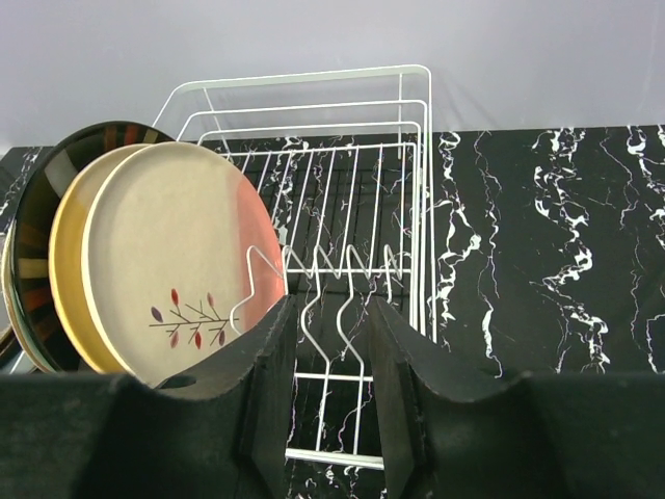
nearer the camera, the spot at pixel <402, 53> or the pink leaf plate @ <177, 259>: the pink leaf plate @ <177, 259>
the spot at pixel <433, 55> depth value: 46.4 cm
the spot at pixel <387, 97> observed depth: 51.1 cm
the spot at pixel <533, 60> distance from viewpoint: 45.4 cm
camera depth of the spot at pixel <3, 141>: 68.2 cm
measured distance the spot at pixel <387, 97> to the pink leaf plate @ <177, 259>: 33.9 cm
